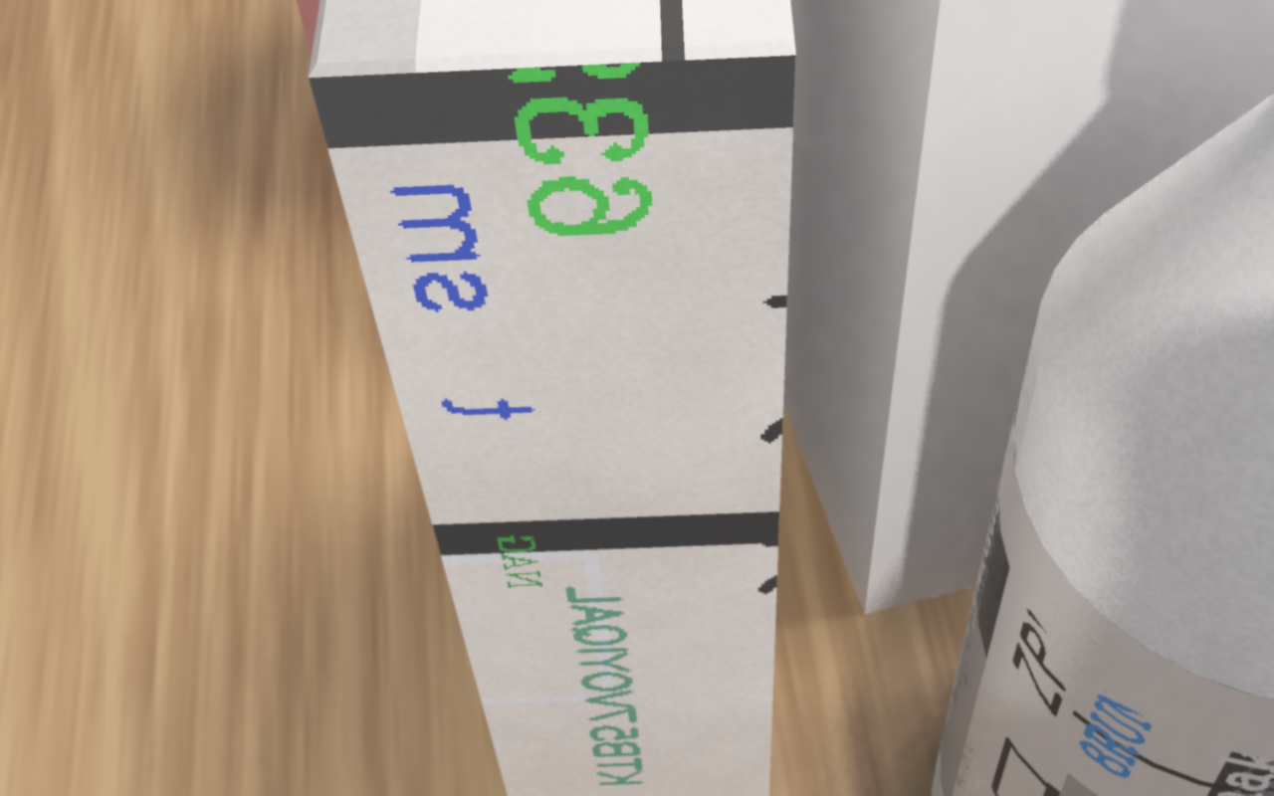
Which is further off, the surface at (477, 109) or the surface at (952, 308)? the surface at (952, 308)
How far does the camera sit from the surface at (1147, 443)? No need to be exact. 16 centimeters
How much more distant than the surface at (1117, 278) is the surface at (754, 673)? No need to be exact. 5 centimeters
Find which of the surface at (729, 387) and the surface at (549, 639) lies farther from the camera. the surface at (549, 639)
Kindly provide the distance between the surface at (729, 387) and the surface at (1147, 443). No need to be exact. 4 centimeters
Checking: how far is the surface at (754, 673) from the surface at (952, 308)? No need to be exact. 6 centimeters
